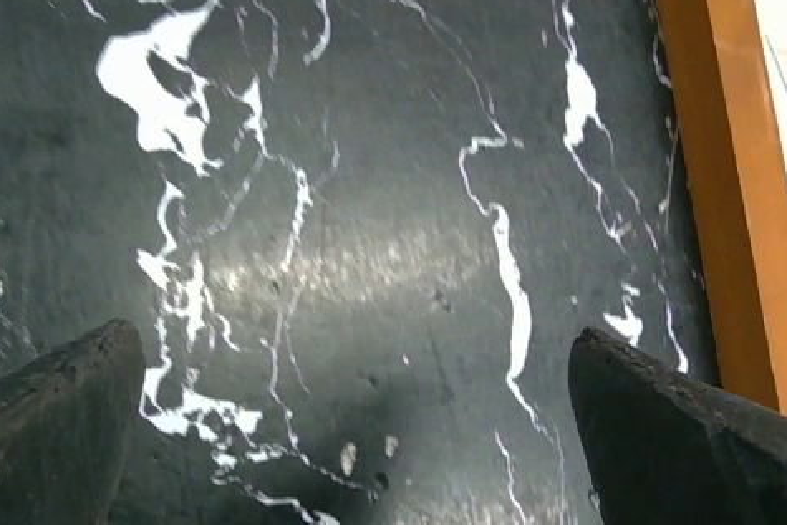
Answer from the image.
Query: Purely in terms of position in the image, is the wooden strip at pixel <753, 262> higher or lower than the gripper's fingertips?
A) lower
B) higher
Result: B
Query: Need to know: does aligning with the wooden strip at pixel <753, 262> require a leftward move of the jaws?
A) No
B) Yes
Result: A
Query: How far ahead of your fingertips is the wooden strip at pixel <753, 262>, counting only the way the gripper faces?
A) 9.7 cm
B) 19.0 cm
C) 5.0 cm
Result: C
